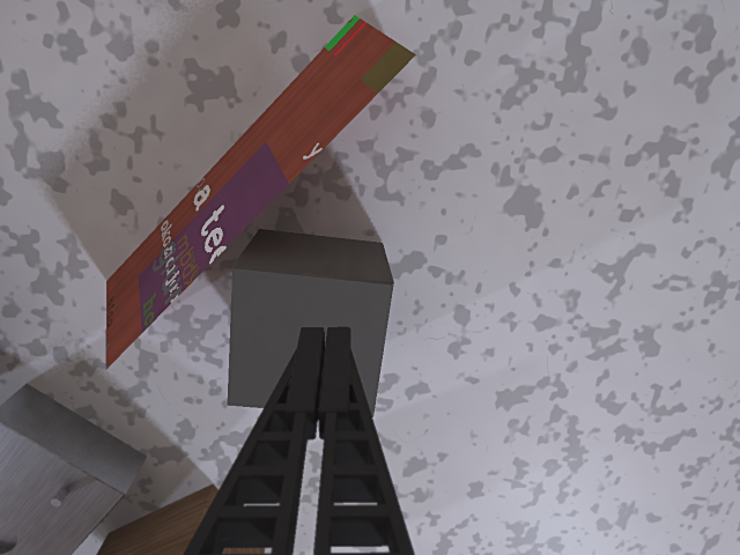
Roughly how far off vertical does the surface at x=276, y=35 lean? 90 degrees.
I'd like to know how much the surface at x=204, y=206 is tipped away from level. 61 degrees.
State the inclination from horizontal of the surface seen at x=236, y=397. 0 degrees.
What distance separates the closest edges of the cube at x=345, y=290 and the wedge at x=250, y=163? 5 mm.
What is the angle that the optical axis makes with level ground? 71 degrees.
